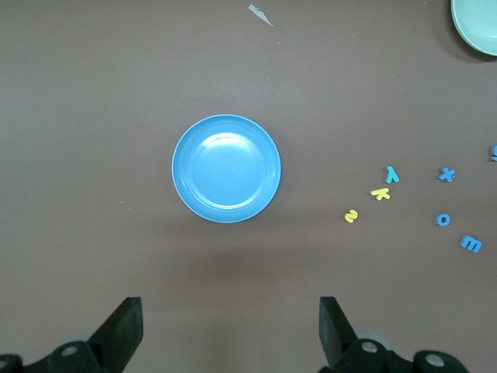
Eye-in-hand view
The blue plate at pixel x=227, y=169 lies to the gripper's left.
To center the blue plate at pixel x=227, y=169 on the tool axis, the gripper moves 0.03 meters left and 0.07 meters up.
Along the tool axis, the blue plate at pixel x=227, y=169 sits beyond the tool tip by 0.41 meters.
